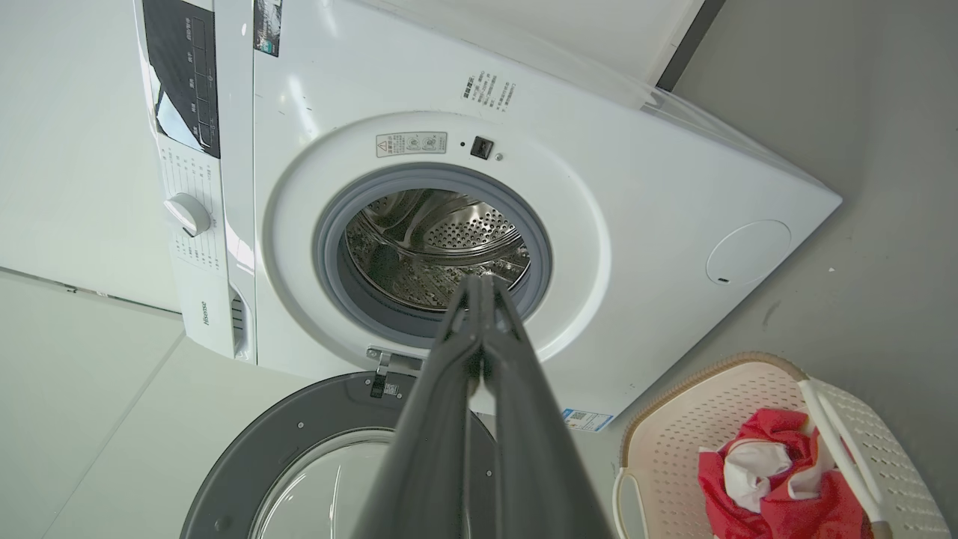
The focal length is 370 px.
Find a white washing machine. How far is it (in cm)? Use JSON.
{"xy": [404, 150], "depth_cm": 42.9}
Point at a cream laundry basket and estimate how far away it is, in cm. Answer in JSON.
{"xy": [693, 420], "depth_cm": 51.8}
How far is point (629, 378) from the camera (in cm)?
67.3
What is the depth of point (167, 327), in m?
1.21
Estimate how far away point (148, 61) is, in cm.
37.3
